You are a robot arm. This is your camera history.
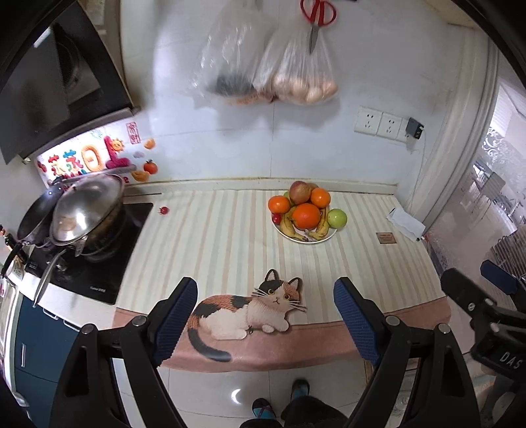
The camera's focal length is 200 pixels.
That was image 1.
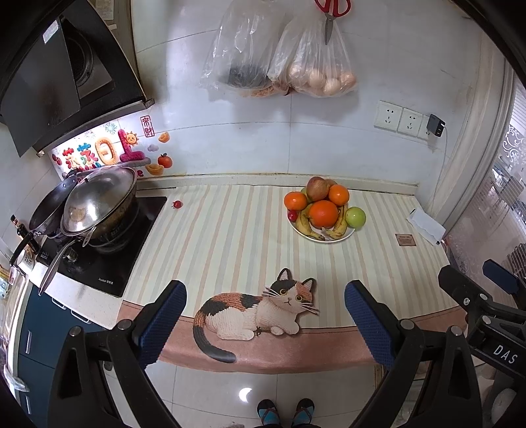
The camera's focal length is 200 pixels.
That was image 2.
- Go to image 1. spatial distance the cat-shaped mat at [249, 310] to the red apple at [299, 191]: 33 cm
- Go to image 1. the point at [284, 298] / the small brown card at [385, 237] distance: 40 cm
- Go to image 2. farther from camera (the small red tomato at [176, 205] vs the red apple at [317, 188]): the small red tomato
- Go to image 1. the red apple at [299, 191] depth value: 54 cm
